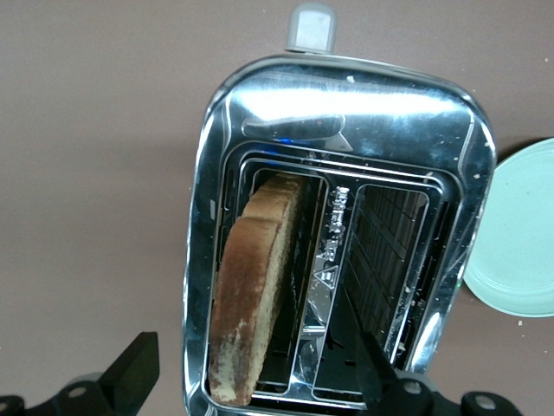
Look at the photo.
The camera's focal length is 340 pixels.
In the approach direction, what's the distance between the fingertips and the plate at [511, 264]? Answer in a sentence.
The gripper's remaining advance to be level with the plate at [511, 264] is 20.8 centimetres.
Shift needed to aim at the toaster at [389, 143], excluding any forward motion? Answer in a sentence.
For a straight-on approach to the toaster at [389, 143], shift the end effector 6.3 centimetres right and 9.5 centimetres up.
quick check: the plate at [511, 264] left or right of the tool tip
Answer in a sentence.
Horizontally, the plate at [511, 264] is offset from the gripper to the right.
